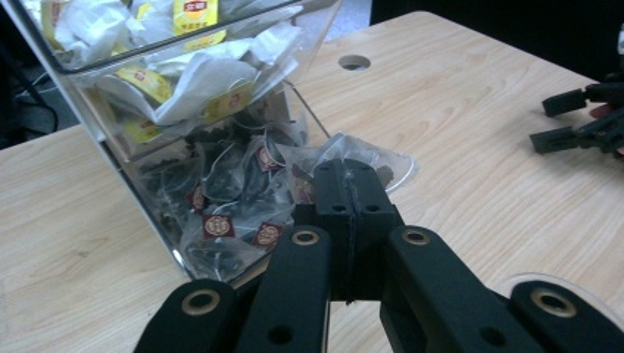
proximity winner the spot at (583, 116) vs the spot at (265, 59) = spot at (265, 59)
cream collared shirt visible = no
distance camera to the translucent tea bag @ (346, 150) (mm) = 146
